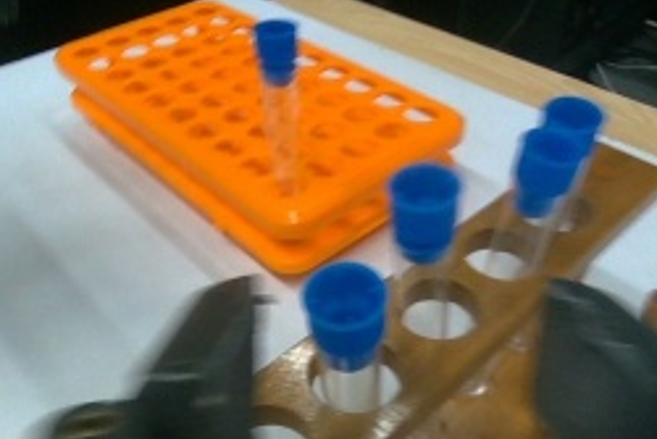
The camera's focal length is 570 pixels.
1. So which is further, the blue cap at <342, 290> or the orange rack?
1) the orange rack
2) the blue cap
1
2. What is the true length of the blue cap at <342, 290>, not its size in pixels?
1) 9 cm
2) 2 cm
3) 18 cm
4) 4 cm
2
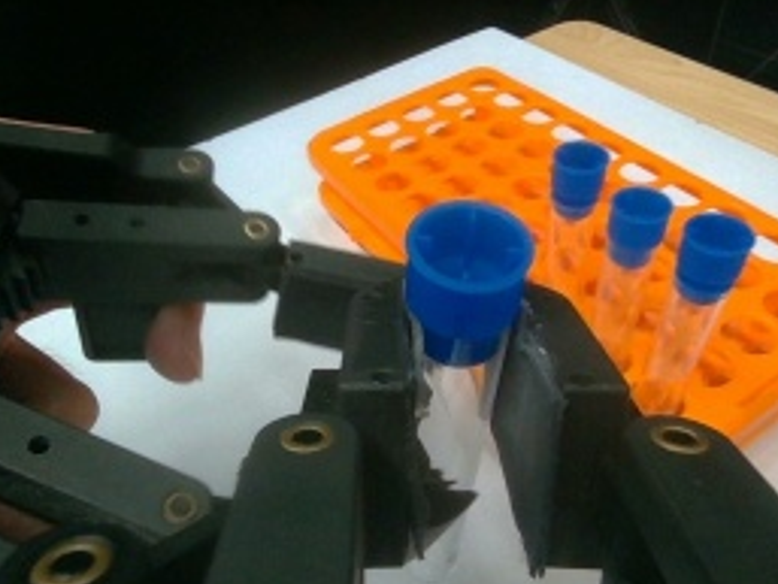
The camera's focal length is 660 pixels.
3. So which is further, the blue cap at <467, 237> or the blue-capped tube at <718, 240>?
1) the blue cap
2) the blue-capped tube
2
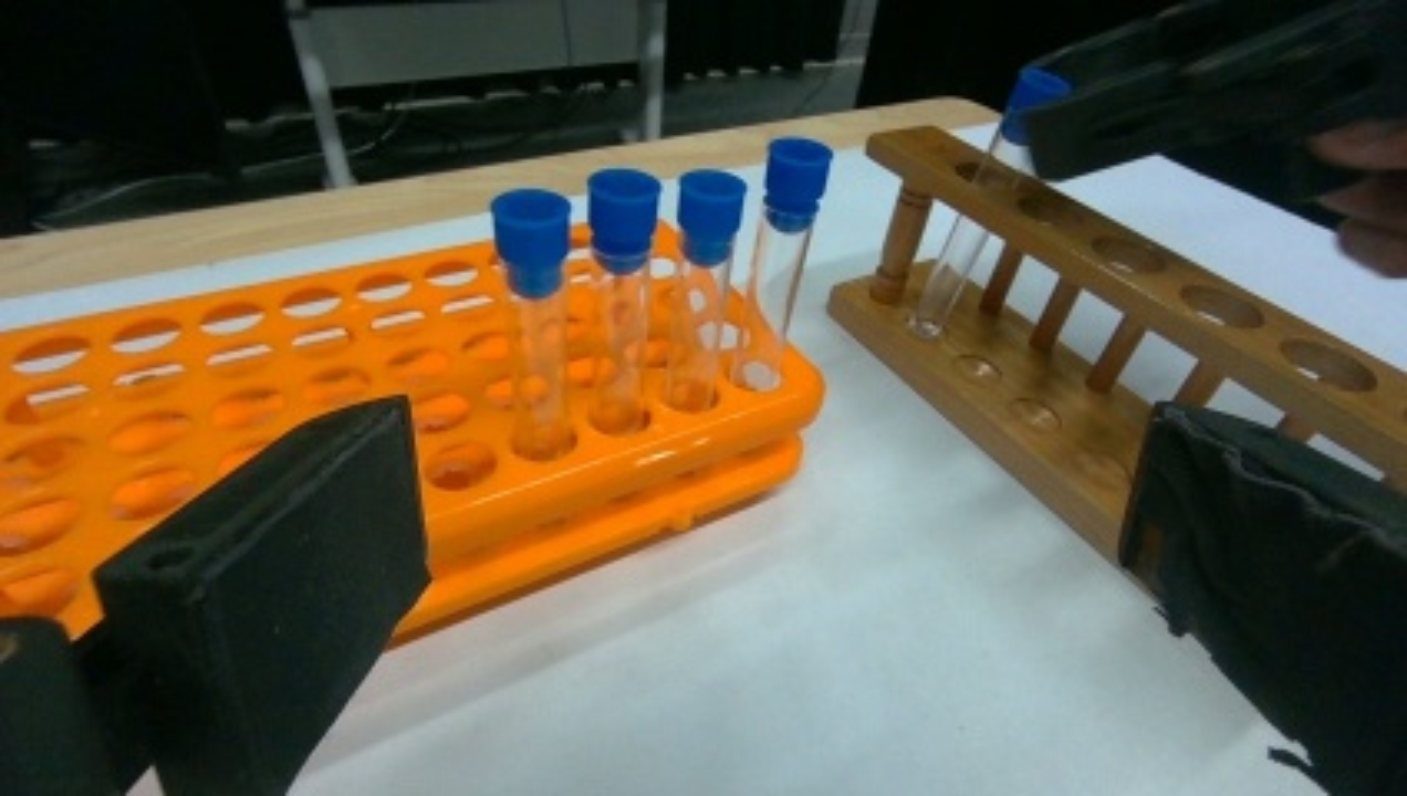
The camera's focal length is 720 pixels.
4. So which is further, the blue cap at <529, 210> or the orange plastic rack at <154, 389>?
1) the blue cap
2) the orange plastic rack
2
